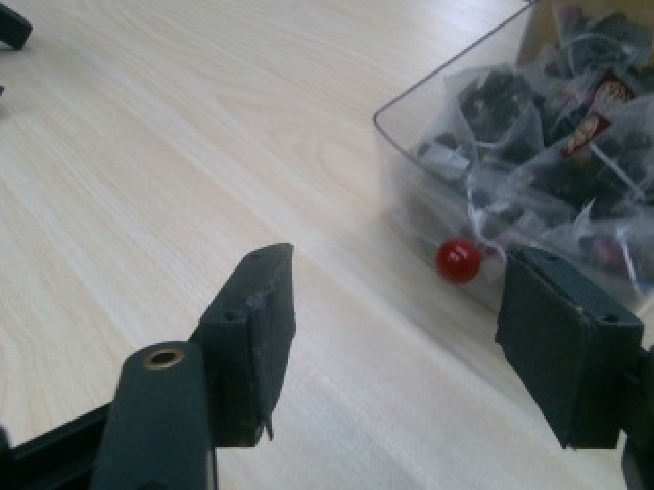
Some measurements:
Please identify which of the spot at pixel (262,311) and the small red knob at (458,258) is nearest the camera.
the spot at pixel (262,311)
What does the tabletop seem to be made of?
It seems to be made of wood or a wood-look laminate.
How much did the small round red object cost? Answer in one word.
Unknown
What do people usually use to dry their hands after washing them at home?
A towel
how much further back is the spot at pixel (11,250) compared to the spot at pixel (548,374)
In mm, please.
about 135 millimetres
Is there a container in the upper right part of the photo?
Yes, there is a container there.
